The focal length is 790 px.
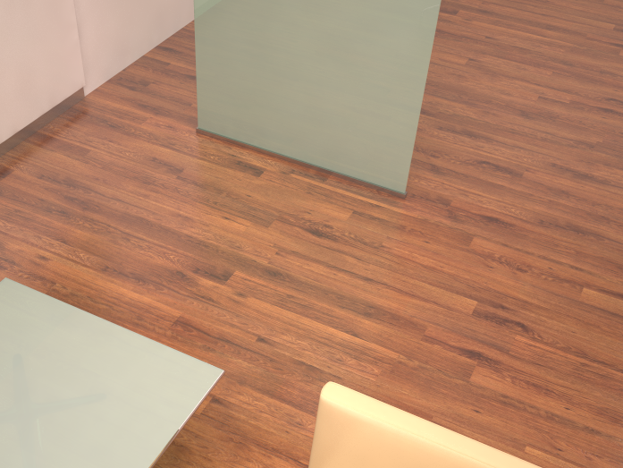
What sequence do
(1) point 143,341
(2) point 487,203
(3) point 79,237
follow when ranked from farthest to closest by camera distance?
1. (2) point 487,203
2. (3) point 79,237
3. (1) point 143,341

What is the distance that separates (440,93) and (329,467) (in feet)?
11.4

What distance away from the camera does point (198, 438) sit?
3024mm

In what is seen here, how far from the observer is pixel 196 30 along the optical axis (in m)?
4.39

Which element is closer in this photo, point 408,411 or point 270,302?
point 408,411

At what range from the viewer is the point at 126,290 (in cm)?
366

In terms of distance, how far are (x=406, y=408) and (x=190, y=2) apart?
3763 mm

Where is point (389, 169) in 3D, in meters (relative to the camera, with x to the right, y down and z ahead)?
(0.41, -0.34, 4.33)

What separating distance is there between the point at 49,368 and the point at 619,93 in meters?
4.33

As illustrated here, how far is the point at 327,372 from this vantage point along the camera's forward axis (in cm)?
335

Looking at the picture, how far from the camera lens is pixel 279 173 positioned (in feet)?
14.7

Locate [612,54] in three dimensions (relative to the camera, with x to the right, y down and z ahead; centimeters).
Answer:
(213, -126, 592)

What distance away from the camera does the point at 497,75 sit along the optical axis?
18.2ft

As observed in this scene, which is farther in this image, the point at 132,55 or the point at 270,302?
the point at 132,55

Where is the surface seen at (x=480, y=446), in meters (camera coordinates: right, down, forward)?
(0.46, 0.57, 2.12)

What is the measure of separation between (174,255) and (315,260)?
2.29 feet

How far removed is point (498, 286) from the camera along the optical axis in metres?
3.86

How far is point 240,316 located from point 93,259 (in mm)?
823

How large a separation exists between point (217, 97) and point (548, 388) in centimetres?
242

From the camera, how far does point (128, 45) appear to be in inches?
208

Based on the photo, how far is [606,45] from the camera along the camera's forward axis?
603 centimetres

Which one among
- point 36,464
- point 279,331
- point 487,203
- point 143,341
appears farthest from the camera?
point 487,203
